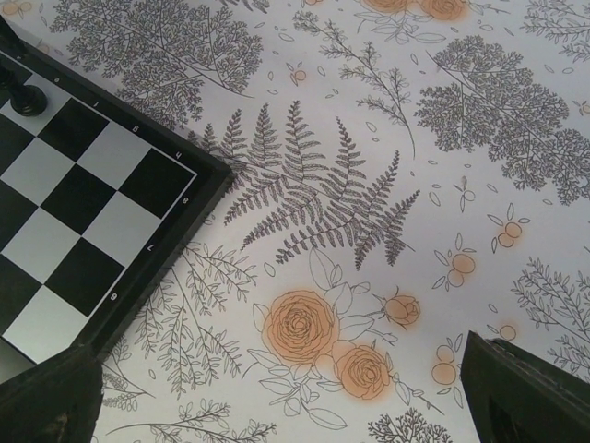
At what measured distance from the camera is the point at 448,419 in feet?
0.673

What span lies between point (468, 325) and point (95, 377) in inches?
7.53

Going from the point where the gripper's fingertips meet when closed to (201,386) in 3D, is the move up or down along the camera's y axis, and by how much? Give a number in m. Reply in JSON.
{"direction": "down", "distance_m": 0.053}

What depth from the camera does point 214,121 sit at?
25.2cm

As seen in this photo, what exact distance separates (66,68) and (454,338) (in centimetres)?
28.1

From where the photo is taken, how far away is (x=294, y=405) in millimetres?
206

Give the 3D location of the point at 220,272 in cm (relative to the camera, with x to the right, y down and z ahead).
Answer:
(-4.2, 2.9, 22.5)

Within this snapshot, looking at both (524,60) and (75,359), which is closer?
(75,359)

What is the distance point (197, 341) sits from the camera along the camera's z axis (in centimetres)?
21.4

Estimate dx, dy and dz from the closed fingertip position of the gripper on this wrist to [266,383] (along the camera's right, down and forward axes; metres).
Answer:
(-0.014, 0.051, 0.114)

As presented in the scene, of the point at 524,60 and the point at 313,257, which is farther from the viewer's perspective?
the point at 524,60

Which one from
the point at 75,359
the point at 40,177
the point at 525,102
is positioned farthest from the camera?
the point at 525,102

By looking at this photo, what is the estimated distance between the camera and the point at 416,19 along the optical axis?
0.275 m

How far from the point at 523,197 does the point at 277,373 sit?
0.176 metres

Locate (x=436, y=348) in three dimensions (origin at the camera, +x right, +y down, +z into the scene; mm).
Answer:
(76, 68, 215)

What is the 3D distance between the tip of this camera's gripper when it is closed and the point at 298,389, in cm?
12.5

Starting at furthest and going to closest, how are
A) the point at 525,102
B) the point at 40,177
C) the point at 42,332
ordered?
1. the point at 525,102
2. the point at 40,177
3. the point at 42,332

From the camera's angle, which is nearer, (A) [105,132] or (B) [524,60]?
(A) [105,132]

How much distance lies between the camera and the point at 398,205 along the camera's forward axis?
23.7cm

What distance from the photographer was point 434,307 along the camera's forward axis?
22.1 centimetres

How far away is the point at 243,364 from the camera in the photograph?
21.1cm

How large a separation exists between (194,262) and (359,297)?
9.6cm

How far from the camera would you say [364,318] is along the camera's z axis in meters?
0.219

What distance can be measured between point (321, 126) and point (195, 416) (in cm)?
18.2

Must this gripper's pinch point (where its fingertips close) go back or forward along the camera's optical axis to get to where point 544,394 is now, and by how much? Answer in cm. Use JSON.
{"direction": "back", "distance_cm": 2.6}

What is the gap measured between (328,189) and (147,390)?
0.495 ft

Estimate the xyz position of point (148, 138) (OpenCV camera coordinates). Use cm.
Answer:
(-8.6, -4.8, 22.9)
